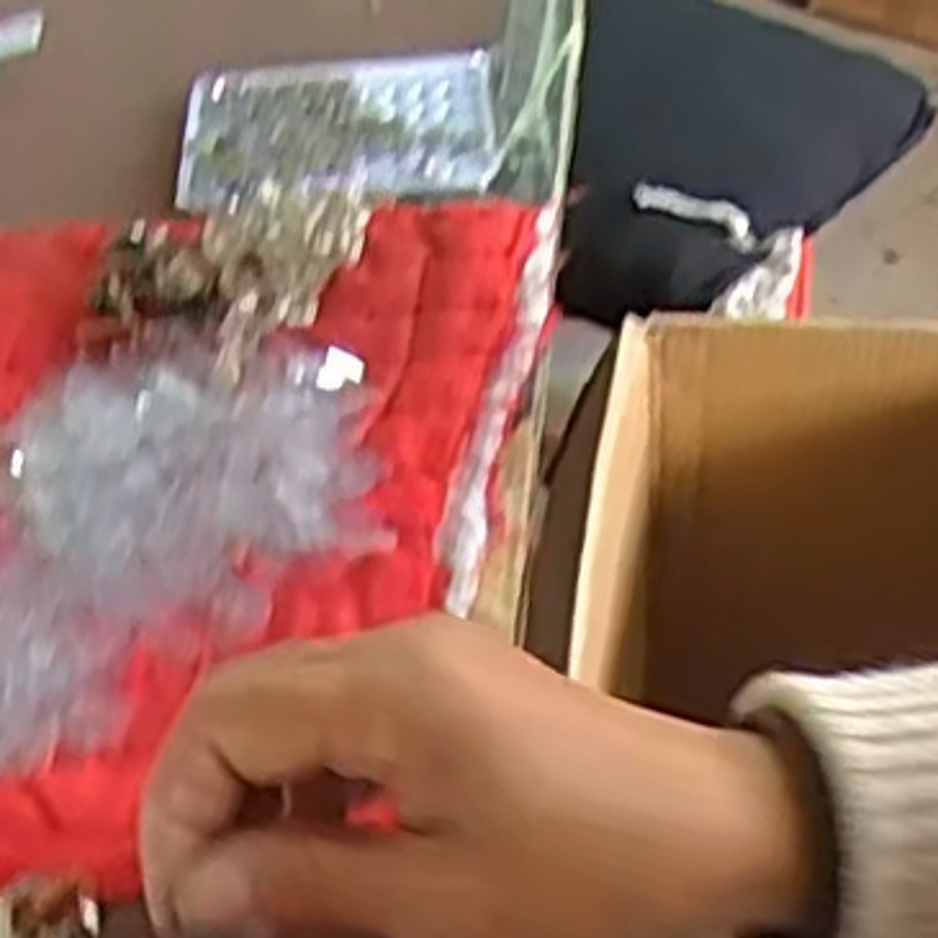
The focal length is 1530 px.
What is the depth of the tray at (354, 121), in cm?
64.7
